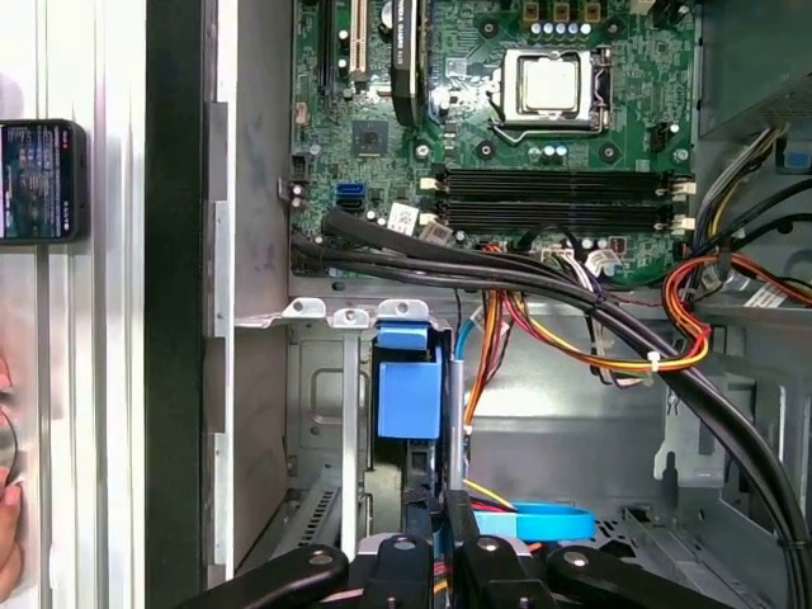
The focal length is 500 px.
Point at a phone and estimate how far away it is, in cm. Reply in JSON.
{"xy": [43, 152], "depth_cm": 32.4}
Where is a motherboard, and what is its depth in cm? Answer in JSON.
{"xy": [461, 123], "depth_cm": 31.0}
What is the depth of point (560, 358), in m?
0.33
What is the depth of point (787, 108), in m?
0.26
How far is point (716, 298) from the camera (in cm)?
29.7
